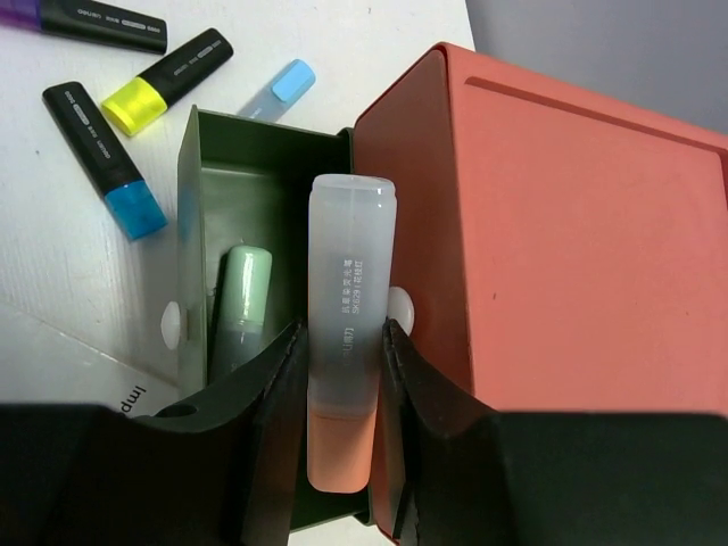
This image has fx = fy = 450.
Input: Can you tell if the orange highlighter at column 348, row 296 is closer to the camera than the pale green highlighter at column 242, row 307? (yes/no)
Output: Yes.
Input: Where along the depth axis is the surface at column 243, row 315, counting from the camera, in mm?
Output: It's about 229 millimetres away.
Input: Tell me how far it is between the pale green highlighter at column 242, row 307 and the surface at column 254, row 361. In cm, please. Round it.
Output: It's about 13 centimetres.
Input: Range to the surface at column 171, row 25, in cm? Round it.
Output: I'd say 32 centimetres.
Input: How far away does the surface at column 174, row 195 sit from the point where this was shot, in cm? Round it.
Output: Approximately 31 centimetres.
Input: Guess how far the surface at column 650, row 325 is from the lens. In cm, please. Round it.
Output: It's 19 centimetres away.
